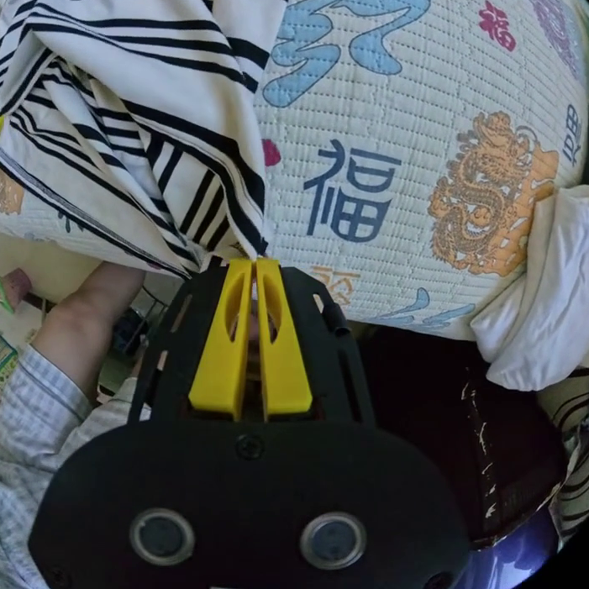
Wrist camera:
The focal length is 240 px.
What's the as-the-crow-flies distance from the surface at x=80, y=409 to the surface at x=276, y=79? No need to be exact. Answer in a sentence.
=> Going straight from the surface at x=80, y=409 to the surface at x=276, y=79 covers 0.51 m.
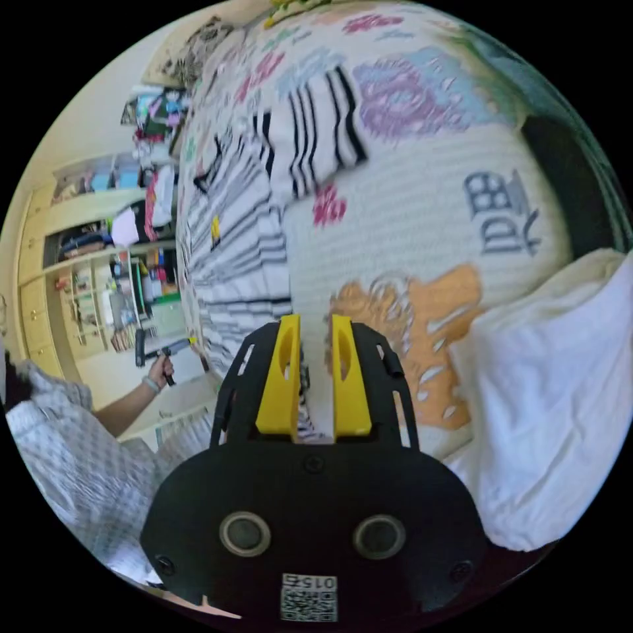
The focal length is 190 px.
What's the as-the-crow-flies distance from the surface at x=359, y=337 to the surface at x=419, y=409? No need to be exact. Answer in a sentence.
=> Going straight from the surface at x=359, y=337 to the surface at x=419, y=409 covers 0.11 m.
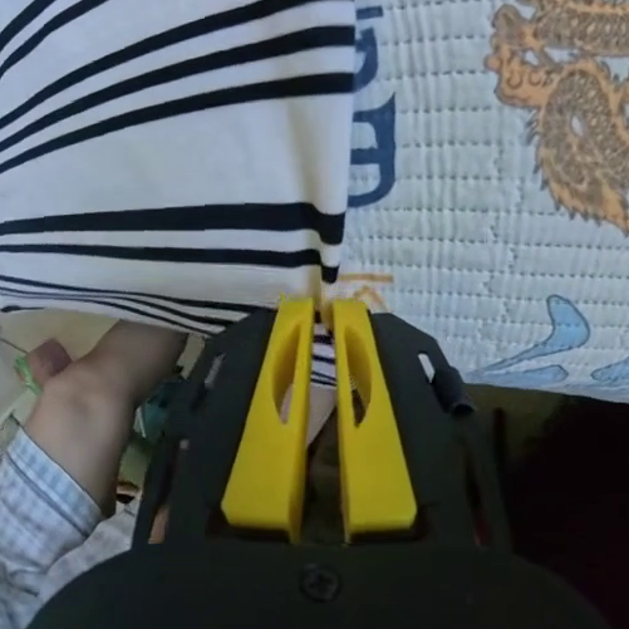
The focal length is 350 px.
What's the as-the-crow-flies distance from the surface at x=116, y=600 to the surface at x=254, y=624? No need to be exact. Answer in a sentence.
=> Going straight from the surface at x=116, y=600 to the surface at x=254, y=624 covers 0.02 m.
